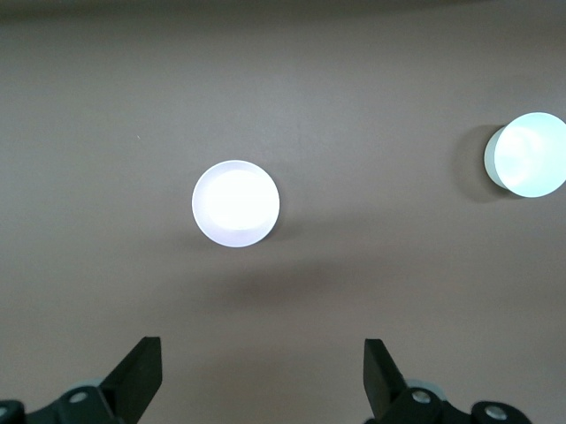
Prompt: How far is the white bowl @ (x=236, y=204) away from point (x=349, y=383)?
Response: 13.4 inches

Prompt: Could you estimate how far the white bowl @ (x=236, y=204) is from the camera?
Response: 20.2 inches

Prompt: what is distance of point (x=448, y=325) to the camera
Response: 21.5 inches

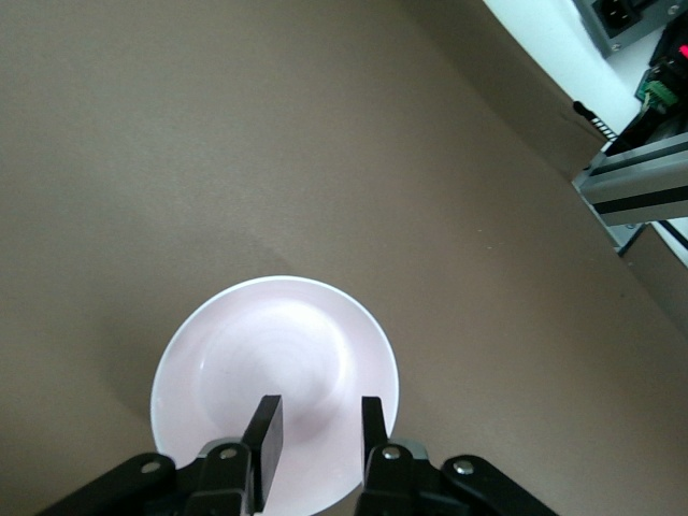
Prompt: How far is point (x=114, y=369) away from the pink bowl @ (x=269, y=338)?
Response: 3.7 inches

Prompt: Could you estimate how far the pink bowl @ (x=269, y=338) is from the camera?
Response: 8.5 inches

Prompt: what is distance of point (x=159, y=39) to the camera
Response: 9.6 inches

